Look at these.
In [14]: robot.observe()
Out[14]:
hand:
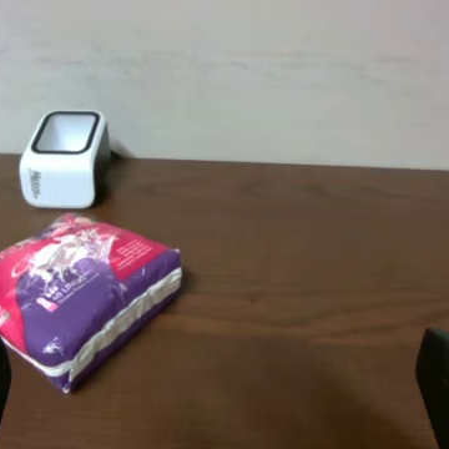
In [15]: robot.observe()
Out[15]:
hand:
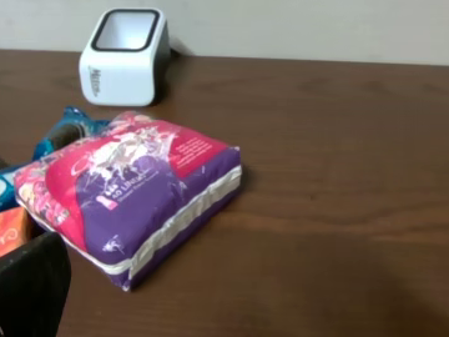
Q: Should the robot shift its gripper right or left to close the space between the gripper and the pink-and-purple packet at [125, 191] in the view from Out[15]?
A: left
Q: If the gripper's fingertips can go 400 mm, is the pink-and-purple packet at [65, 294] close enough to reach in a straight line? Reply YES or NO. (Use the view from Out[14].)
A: YES
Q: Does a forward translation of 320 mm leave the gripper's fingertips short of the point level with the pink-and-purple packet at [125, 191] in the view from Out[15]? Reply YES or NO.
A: NO
